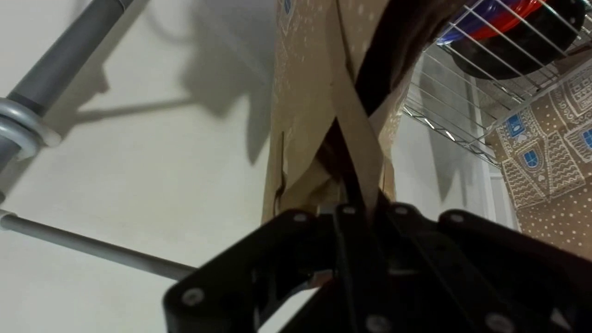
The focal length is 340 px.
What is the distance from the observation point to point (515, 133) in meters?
0.576

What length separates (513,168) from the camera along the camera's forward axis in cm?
57.5

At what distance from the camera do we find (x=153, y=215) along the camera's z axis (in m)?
0.453

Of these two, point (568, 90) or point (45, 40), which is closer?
point (45, 40)

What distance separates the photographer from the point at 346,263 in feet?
0.299

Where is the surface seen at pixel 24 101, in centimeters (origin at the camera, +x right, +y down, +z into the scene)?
(-21.9, -5.3, 27.2)

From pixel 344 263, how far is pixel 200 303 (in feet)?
0.125

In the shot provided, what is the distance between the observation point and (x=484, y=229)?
0.114 meters

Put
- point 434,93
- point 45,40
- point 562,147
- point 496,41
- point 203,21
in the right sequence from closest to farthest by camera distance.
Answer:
point 45,40 → point 562,147 → point 203,21 → point 496,41 → point 434,93

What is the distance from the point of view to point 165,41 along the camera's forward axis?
55.2 centimetres

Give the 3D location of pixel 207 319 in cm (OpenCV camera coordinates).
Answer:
(-2.2, 3.7, 8.3)

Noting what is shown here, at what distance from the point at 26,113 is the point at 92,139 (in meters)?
0.181

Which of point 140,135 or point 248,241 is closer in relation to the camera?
point 248,241

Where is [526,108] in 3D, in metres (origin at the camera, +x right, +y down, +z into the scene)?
(0.378, -0.098, 0.564)

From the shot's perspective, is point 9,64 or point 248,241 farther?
point 9,64

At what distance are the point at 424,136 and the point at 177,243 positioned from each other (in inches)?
31.82

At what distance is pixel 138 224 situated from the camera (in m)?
0.438

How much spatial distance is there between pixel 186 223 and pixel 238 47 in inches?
14.09

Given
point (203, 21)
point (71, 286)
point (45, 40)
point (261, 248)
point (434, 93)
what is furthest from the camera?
point (434, 93)

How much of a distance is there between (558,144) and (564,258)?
0.516m

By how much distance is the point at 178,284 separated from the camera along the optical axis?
90mm

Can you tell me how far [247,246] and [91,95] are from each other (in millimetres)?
449

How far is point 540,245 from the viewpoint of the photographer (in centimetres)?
10.6
